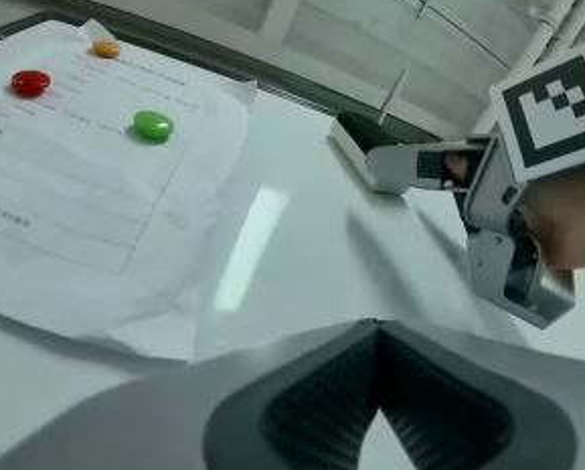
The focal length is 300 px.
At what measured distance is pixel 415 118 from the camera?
59.86 inches

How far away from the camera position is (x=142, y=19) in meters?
1.150

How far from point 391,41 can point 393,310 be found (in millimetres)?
1672

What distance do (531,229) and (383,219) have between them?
0.404 ft

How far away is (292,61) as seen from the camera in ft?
4.128

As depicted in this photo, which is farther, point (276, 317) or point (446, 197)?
point (446, 197)

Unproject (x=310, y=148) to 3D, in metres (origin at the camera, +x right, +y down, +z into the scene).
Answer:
(0.016, -0.086, 0.302)

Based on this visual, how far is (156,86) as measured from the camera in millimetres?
273

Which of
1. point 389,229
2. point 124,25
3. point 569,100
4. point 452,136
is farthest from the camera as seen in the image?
point 452,136

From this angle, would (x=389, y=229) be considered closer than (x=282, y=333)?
No

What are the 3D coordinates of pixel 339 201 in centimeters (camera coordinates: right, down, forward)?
(3.8, -2.7, 25.2)

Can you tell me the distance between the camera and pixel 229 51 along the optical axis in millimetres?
1335

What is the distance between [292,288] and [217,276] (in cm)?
4.0

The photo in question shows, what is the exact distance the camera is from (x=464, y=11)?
123.1 centimetres

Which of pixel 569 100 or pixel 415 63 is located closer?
pixel 569 100

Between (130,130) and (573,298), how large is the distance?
0.348 m

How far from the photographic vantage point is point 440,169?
7.55 inches

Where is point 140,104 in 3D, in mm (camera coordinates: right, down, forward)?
(-131, -103, 241)

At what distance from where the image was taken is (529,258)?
0.162 meters

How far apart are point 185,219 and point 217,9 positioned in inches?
58.97

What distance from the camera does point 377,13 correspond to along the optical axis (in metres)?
1.265

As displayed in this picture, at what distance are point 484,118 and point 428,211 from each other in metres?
1.507

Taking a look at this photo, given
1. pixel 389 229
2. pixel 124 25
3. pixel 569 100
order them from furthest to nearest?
1. pixel 124 25
2. pixel 389 229
3. pixel 569 100
